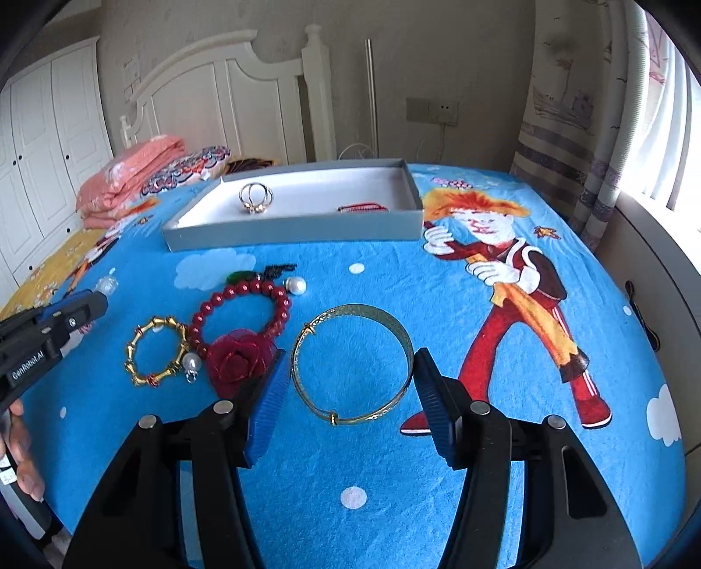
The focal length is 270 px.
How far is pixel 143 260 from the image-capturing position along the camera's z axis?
0.881 feet

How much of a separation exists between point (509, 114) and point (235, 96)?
3.370ft

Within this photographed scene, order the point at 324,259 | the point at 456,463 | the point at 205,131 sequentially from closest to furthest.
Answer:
the point at 456,463
the point at 324,259
the point at 205,131

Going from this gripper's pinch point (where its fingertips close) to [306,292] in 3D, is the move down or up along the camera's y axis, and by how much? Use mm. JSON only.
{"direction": "up", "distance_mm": 34}

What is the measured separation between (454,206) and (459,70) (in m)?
0.69

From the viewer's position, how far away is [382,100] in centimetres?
74.4

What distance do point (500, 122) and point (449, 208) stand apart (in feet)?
2.24

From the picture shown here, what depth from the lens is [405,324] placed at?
17.8 centimetres

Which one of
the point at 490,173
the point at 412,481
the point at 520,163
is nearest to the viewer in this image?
the point at 412,481

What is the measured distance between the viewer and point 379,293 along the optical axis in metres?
0.20

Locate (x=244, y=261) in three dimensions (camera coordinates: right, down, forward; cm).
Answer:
(-10.3, -2.7, 24.2)

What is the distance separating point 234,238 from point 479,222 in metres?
0.26

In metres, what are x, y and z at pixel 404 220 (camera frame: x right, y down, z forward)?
(0.046, -0.062, 0.233)

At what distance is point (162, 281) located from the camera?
232 millimetres

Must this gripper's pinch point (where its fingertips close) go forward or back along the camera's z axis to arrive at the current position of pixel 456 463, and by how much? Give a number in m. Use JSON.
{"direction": "back", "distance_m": 0.071}

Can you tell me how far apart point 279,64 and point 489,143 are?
30.93 inches

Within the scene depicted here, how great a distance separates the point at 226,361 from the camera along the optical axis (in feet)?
0.44

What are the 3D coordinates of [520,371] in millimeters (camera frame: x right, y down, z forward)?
(106, 52, 141)

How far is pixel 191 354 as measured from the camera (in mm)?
154

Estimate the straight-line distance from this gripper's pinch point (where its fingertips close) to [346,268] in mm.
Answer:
109

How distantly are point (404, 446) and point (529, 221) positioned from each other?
300 mm

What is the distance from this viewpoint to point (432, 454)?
114 millimetres

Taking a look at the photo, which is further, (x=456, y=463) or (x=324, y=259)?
(x=324, y=259)

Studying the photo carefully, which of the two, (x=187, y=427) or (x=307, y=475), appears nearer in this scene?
(x=187, y=427)

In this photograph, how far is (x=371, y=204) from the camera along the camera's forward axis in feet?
0.91

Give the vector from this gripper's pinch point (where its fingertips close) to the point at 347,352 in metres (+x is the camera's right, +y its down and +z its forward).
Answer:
(-0.004, 0.003, 0.036)

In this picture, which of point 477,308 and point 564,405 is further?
point 477,308
